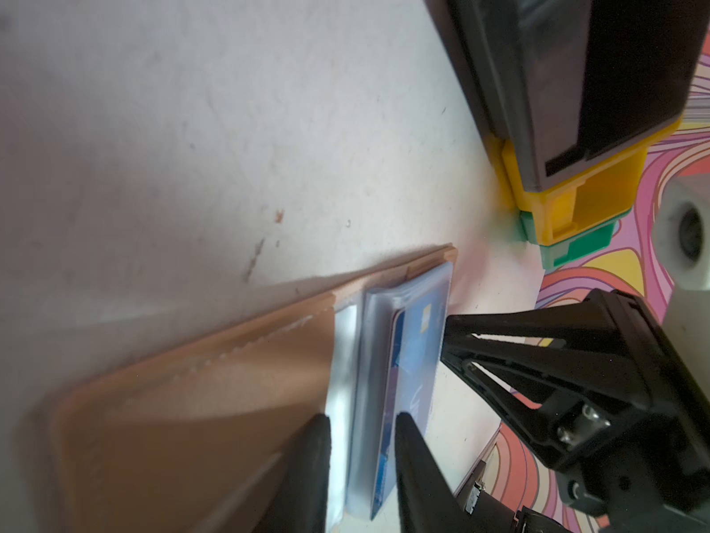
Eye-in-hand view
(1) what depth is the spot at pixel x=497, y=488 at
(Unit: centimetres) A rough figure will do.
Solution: 69 centimetres
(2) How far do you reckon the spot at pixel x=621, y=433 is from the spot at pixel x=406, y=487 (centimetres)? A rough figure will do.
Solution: 11 centimetres
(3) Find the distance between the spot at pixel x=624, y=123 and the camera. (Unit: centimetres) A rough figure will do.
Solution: 14 centimetres
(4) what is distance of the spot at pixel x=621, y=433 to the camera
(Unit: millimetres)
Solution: 125 millimetres
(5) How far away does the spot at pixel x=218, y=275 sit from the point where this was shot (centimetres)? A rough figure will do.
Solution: 6 centimetres
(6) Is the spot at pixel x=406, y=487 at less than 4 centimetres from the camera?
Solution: no
